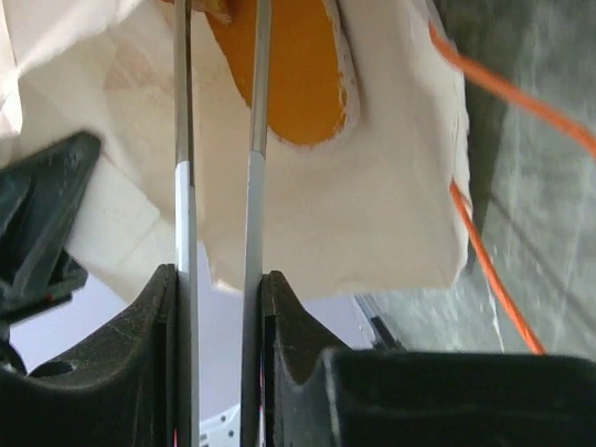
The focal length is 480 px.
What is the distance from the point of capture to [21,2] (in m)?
0.141

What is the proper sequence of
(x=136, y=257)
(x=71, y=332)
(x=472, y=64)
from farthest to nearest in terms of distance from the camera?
(x=71, y=332)
(x=136, y=257)
(x=472, y=64)

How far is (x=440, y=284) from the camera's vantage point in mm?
245

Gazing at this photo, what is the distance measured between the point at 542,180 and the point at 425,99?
0.065 m

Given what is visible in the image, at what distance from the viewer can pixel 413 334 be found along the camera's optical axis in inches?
16.56

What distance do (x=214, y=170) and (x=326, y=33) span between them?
81mm

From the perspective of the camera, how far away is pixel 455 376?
0.034 meters

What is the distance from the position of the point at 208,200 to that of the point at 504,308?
0.453 feet

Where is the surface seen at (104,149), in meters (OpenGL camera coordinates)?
(-0.093, 0.035, -0.220)

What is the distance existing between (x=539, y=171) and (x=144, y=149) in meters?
0.166

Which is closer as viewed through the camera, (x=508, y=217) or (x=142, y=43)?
(x=508, y=217)

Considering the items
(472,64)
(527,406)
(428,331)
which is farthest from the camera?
(428,331)

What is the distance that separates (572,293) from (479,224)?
5.3 cm

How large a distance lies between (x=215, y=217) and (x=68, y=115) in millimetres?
83

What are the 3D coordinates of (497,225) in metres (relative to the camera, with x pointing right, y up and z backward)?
(0.073, -0.001, -0.185)

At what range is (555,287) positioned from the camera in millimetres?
160

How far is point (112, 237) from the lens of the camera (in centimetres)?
22.8

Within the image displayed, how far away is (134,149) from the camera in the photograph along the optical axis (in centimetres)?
22.4

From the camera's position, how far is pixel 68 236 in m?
0.226

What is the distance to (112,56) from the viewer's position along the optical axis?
0.206 metres

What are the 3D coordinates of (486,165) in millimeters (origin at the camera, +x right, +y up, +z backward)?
(66, 21, -176)

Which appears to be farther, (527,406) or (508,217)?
(508,217)

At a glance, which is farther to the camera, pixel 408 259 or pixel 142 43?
pixel 408 259
